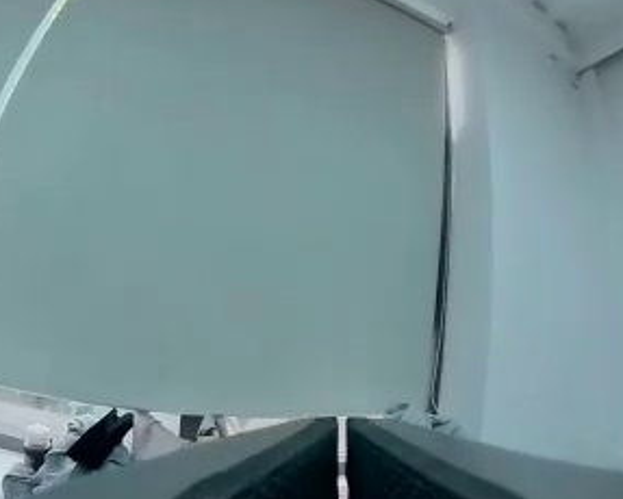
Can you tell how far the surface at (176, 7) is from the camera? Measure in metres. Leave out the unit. 1.072
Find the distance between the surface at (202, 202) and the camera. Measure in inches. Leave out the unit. 40.1
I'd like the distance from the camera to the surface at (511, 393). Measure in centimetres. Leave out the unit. 104.5
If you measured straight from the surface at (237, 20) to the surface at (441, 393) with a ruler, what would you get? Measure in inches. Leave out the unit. 67.8
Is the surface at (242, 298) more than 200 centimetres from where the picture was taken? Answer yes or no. no
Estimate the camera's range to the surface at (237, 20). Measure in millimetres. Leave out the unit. 1150
